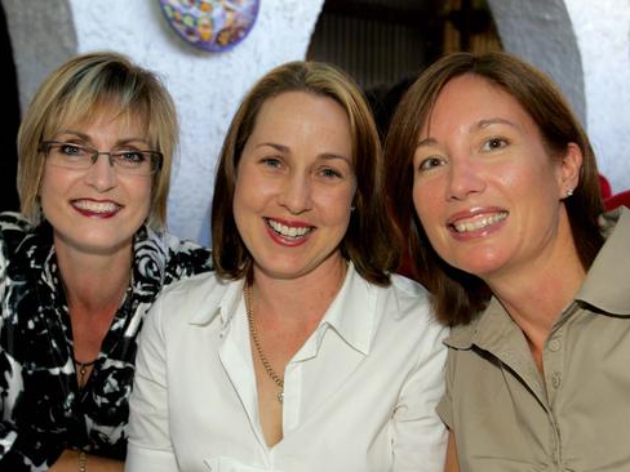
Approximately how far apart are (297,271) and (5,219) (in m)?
0.93

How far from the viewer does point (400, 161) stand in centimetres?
167

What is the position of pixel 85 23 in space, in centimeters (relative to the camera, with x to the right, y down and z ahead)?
(-75, -70, 267)

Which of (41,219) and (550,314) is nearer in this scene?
(550,314)

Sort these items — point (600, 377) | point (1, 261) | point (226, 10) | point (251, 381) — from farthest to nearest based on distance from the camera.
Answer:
point (226, 10) > point (1, 261) > point (251, 381) > point (600, 377)

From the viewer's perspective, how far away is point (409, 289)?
187 centimetres

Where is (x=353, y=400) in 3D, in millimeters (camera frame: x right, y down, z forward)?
(78, 338, 1687)

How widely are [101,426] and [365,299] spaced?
0.77m

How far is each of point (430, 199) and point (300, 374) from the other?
18.3 inches

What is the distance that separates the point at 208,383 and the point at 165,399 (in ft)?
0.49

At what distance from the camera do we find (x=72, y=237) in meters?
2.00

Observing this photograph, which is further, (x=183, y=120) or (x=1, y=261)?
(x=183, y=120)

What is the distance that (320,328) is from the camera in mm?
1747

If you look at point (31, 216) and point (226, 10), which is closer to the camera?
point (31, 216)

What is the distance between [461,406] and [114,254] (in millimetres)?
1016

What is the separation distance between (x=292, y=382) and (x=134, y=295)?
578 mm

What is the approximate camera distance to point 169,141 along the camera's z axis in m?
2.15

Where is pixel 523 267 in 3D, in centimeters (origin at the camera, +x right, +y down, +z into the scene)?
(39, 6, 156)

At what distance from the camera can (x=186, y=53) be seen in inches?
115

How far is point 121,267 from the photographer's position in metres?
2.16

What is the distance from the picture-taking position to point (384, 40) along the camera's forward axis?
31.9 feet

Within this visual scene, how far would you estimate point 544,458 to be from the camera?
1.50m

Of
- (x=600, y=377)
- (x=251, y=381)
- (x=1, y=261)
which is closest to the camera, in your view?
(x=600, y=377)
